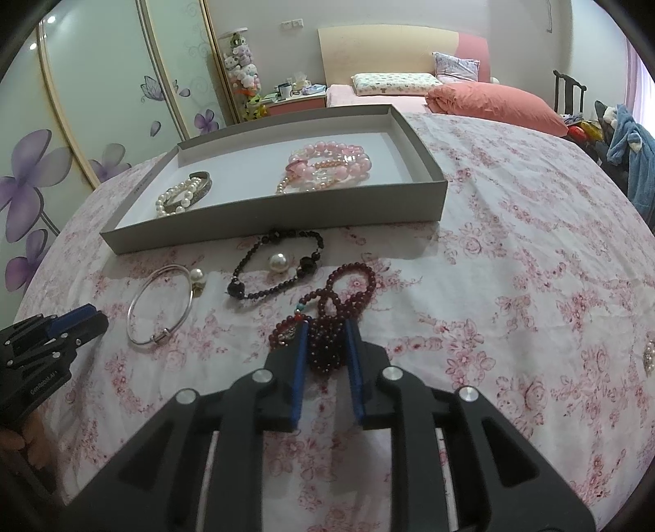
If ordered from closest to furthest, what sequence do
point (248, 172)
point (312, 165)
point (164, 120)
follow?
point (312, 165), point (248, 172), point (164, 120)

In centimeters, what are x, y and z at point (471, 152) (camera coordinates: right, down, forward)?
(17.1, -13.6, 23.9)

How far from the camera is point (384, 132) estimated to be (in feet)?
0.93

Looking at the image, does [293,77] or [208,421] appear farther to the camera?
[293,77]

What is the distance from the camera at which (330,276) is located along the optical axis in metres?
0.15

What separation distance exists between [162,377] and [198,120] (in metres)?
1.90

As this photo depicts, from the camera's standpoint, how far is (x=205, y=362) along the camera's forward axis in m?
0.13

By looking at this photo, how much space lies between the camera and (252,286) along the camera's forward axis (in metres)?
0.16

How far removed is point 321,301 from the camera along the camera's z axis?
14.1 centimetres

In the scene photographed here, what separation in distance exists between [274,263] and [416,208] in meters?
0.10

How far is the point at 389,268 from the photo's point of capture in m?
0.15

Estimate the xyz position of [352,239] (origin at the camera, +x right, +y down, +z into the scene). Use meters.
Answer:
(0.018, -0.019, 0.171)

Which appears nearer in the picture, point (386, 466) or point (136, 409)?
point (386, 466)

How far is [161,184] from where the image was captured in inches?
11.27

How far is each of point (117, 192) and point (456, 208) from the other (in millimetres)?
551

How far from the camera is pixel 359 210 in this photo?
0.542 feet

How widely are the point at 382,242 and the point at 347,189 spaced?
4.3 centimetres
